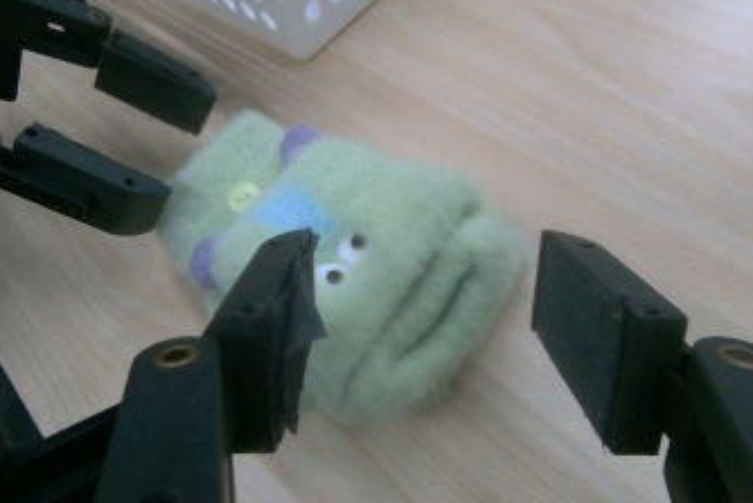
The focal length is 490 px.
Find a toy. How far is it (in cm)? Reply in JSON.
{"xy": [400, 233], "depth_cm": 13.0}
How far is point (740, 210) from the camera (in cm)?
16.0
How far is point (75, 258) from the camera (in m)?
0.205
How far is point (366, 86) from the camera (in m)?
0.219
